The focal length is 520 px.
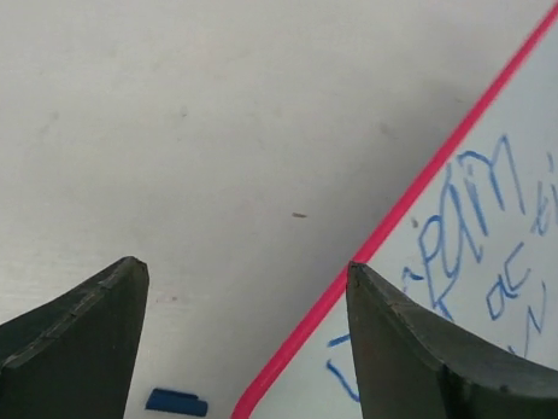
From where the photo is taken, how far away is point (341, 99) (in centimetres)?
48.3

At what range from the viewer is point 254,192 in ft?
1.39

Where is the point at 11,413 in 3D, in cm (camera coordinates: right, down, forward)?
(-3.7, 2.8, 7.1)

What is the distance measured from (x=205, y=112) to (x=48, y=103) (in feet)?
0.39

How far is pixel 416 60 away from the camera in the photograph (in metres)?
0.53

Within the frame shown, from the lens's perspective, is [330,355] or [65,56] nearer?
[330,355]

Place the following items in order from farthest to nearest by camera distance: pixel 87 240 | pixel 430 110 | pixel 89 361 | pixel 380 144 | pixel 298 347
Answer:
pixel 430 110 > pixel 380 144 > pixel 87 240 > pixel 298 347 > pixel 89 361

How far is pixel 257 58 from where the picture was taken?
0.46 m

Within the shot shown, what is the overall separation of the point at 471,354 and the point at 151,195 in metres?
0.33

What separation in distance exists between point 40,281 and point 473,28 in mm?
508

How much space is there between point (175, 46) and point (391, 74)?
0.21 m

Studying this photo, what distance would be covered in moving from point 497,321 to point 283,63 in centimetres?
27.5

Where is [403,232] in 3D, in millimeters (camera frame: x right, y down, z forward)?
(60, 11, 256)

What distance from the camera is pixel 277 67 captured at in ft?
1.52

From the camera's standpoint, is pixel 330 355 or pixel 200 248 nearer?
pixel 330 355

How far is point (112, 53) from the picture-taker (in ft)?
1.33

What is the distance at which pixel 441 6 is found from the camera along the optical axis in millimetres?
569

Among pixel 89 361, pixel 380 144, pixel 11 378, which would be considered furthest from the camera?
pixel 380 144

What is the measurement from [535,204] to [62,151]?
336 mm

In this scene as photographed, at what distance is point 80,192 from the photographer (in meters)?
0.37

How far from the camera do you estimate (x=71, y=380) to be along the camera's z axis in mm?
93

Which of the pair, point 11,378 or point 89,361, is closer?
point 11,378

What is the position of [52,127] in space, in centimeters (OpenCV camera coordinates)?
(-16.5, -5.9, 37.2)
